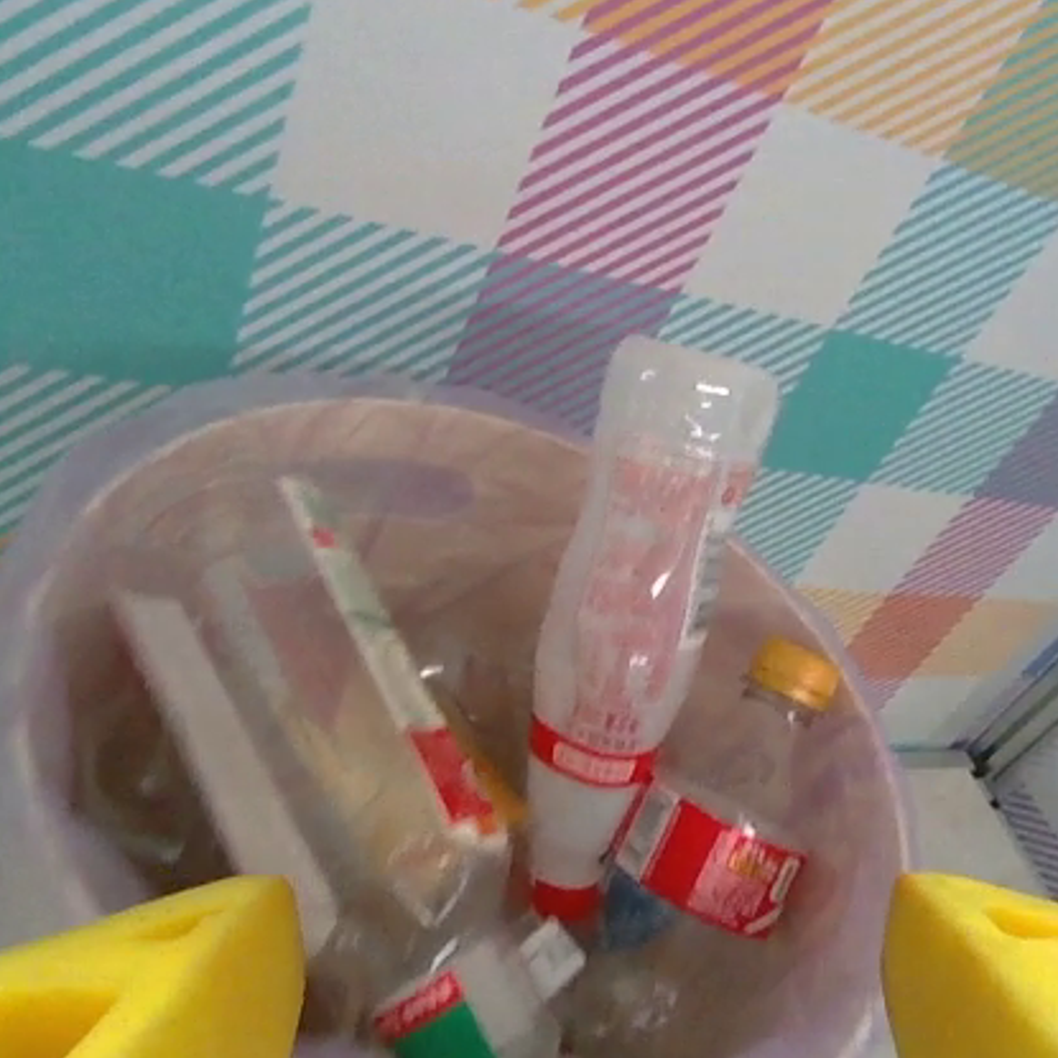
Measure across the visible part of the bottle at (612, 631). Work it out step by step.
Real size ≈ 5.1 cm
Endpoints: (547, 614), (700, 654)
Size in pixels = sqrt((700 - 547)^2 + (654 - 614)^2) = 158 px
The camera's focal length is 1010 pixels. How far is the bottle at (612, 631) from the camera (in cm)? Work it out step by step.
Depth = focal length * real size / size in pixels = 1010 * 5.1 / 158 = 32.6 cm
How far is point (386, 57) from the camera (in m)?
0.329
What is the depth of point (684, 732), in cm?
39.8
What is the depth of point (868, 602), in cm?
66.9
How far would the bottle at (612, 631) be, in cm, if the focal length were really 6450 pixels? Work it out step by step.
Depth = focal length * real size / size in pixels = 6450 * 5.1 / 158 = 208.2 cm
